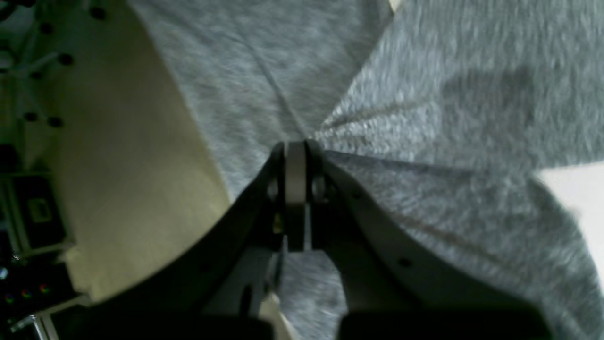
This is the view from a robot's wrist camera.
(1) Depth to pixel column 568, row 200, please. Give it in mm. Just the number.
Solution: 149
